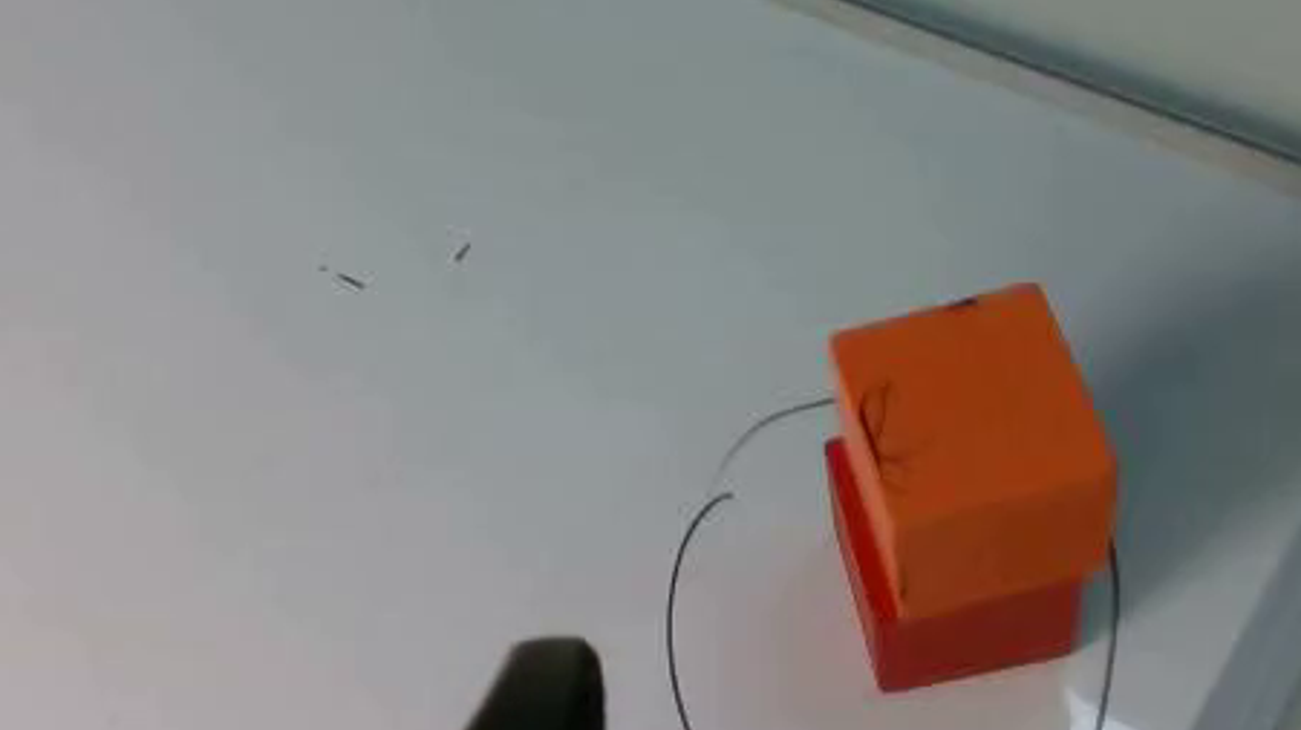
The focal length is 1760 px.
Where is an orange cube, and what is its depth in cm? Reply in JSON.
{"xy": [982, 457], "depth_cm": 37.9}
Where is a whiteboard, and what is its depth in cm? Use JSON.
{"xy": [304, 232], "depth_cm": 57.1}
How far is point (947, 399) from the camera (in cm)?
38.8
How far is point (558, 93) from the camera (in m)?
0.59
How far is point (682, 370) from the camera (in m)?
0.52
